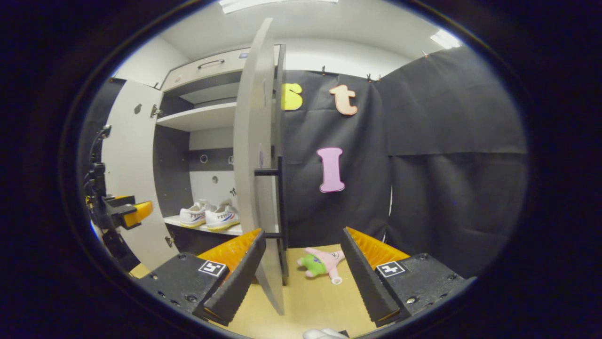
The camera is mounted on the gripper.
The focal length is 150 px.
Can you measure the surface at (308,248) to the surface at (251,90)? Round it. Don't use digits.
eighty-one centimetres
Depth to the surface at (394,125), please. Round it. Don't use digits.
eighty-five centimetres
How far is the surface at (308,248) from where the picture was taken? Round it. Don't use digits.
seventy-one centimetres
how far away is the surface at (394,125) from the surface at (329,84)
Round it. Don't use digits.
fifty-seven centimetres
Distance of the surface at (324,247) relative to the surface at (326,250)? Round it. Don't use digits.
three centimetres
Depth reading at the surface at (251,90)? Round it. Don't use digits.
fourteen centimetres
what depth is the surface at (326,250) at
Round it. Don't use digits.
eighty-two centimetres
Quick one: depth of the surface at (324,247)? Round it. Don't use digits.
eighty-six centimetres
